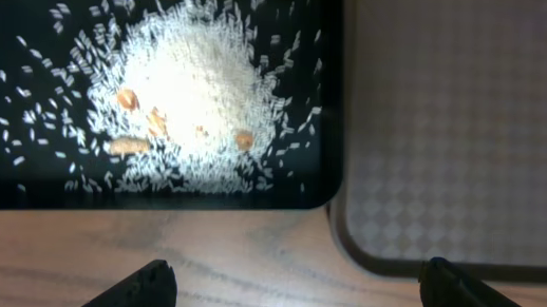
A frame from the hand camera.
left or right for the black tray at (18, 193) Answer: left
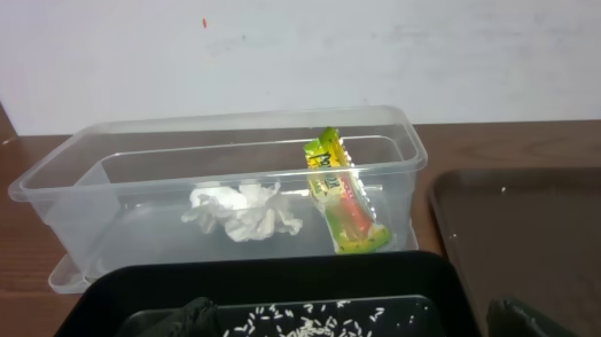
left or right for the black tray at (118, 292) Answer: left
